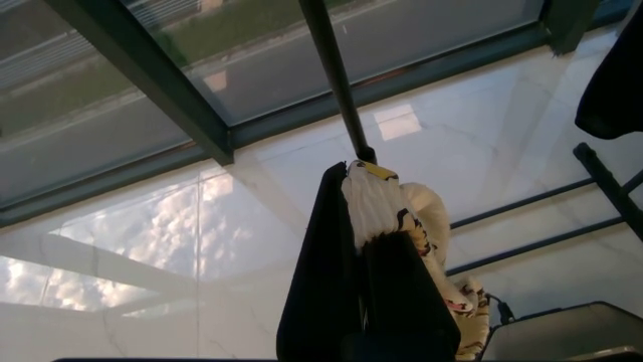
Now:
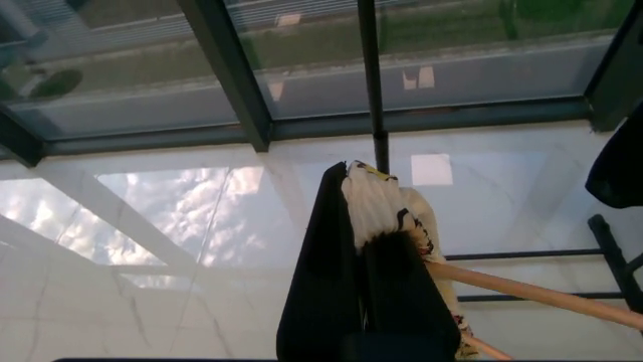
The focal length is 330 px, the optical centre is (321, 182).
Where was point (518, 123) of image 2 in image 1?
[483, 65]
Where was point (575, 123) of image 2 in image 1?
[536, 51]
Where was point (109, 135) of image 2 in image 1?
[55, 182]
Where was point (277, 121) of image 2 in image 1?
[234, 127]
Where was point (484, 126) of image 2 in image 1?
[449, 77]
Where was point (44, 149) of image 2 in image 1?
out of view
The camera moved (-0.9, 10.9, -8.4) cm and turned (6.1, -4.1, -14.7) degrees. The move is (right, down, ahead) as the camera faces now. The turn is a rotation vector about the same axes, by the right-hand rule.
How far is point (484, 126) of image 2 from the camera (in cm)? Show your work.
In image 1: (449, 77)
Lens distortion: small
With the camera's turn undone = (449, 77) rotated by (-6.1, 4.1, 14.7) degrees = (492, 150)
Disparity in y = 150 - 126 = 24 px
Pixels from centre = 150 - 182 = -32 px
Depth = (focal length * move down - pixels from centre * move ahead) / disparity = (330 * 10.9 - (-32) * (-8.4)) / 24 = (3597 - 268.8) / 24 = 3328.2 / 24 = 138.7 cm
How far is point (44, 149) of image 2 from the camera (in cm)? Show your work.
In image 1: out of view, so can't triangulate
Estimated depth: about 180.0 cm
